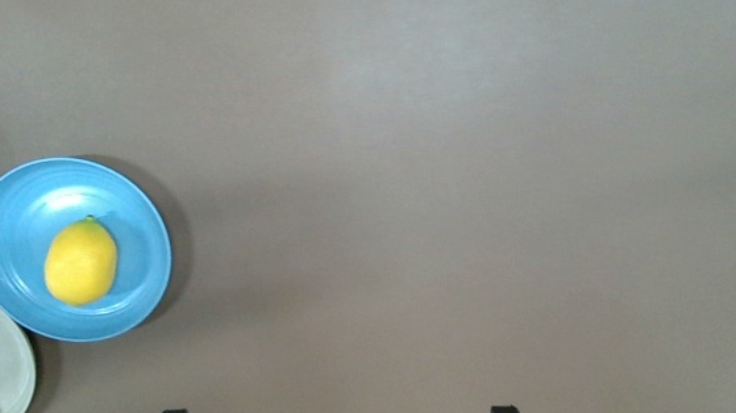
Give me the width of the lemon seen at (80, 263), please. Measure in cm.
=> 7.5
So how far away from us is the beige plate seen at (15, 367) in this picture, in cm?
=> 56.2
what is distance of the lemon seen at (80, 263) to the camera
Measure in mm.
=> 493
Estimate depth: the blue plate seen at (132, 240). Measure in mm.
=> 551
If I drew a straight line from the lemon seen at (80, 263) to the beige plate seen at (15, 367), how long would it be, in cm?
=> 18.0
